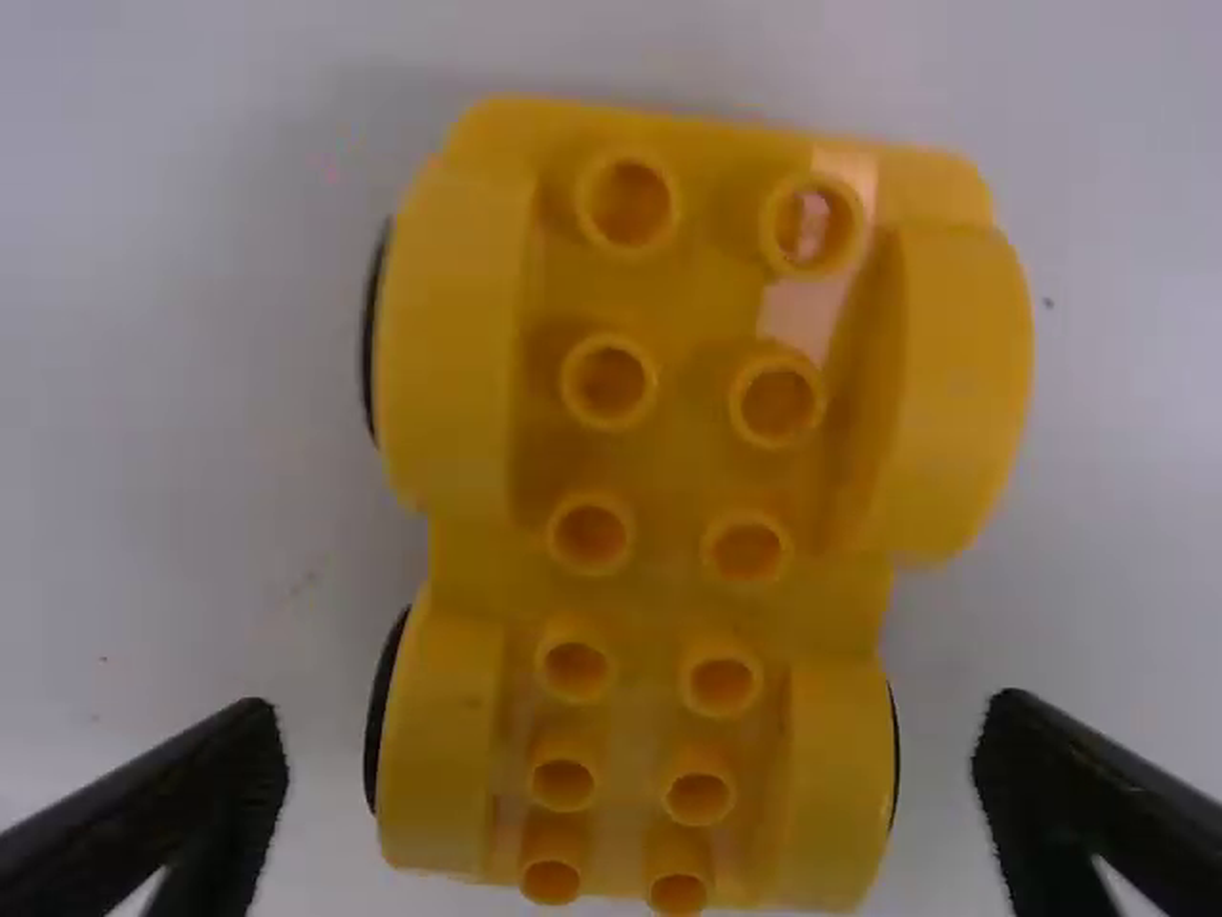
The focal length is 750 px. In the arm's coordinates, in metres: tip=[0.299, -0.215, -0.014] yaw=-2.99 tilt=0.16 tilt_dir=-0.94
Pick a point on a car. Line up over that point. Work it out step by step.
Car: pixel (659, 583)
Going straight down, the gripper lands at: (631, 736)
Error right in the picture ≈ 0.004 m
Error up in the picture ≈ 0.027 m
Picture right, in the arm's axes = (cos(yaw), sin(yaw)) = (cos(-2.99), sin(-2.99)) = (-0.989, -0.151)
Picture up, in the arm's axes = (-sin(yaw), cos(yaw)) = (0.151, -0.989)
Move = error right × picture right + error up × picture up = 0.004 × (-0.989, -0.151) + 0.027 × (0.151, -0.989) = (0.000, -0.027) m
Target = tip + move = (0.299, -0.215) + (0.000, -0.027) = (0.299, -0.242) m
Length of the move = √(0.000² + (-0.027)²) = 0.027 m
Lined up before moving (within 0.02 m)? 0.027 ≥ 0.02, so no
